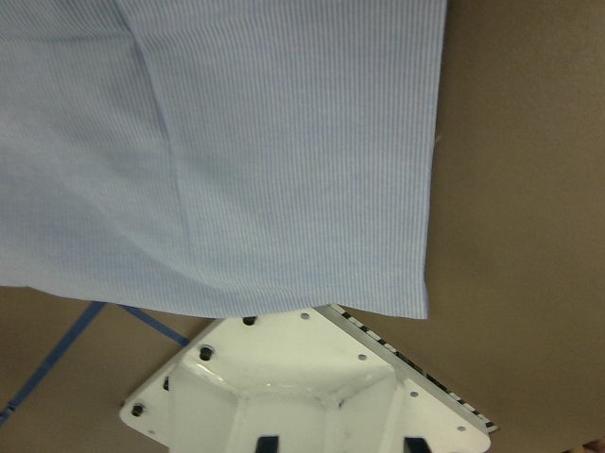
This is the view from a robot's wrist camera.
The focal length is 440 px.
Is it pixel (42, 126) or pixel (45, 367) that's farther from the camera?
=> Pixel (45, 367) is further.
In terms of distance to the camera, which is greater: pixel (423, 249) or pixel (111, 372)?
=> Pixel (111, 372), by depth.
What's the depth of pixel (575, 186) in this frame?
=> That's 249 millimeters.
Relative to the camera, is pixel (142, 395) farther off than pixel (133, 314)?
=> Yes
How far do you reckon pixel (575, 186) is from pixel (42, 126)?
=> About 316 millimeters apart.
